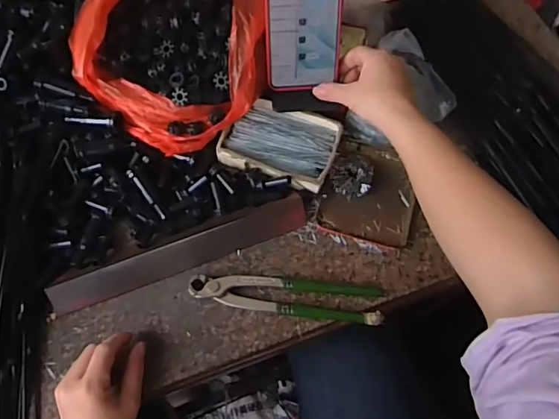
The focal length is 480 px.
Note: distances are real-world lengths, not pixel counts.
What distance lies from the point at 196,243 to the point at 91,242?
4.53 inches

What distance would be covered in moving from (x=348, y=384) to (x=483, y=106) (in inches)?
14.78

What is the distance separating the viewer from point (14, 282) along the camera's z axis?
1.567 ft

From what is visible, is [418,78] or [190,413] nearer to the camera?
[418,78]

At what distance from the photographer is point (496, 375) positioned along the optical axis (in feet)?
1.122

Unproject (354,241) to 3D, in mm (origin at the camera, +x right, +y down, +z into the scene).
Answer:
(83, 36, 541)

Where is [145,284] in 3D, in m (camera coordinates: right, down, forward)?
(-0.146, 0.082, 0.515)

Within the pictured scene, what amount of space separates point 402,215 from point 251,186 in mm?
173

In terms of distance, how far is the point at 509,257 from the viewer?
380mm

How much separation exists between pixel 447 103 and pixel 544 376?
33.9 centimetres

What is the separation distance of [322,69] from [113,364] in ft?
1.220

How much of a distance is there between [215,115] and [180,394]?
2.660ft

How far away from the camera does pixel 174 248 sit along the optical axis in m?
0.519

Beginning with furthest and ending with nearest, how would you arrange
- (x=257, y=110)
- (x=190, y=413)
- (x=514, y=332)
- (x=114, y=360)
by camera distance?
(x=190, y=413)
(x=257, y=110)
(x=114, y=360)
(x=514, y=332)

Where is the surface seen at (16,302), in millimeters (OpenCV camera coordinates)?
(-269, 95, 477)

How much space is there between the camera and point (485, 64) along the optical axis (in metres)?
0.593

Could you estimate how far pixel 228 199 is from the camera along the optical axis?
0.537 m

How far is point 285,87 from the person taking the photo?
1.762 feet

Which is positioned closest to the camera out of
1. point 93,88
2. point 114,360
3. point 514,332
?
point 514,332

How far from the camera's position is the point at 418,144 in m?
0.443

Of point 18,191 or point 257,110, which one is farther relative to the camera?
point 257,110

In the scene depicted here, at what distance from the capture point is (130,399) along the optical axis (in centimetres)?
44.4
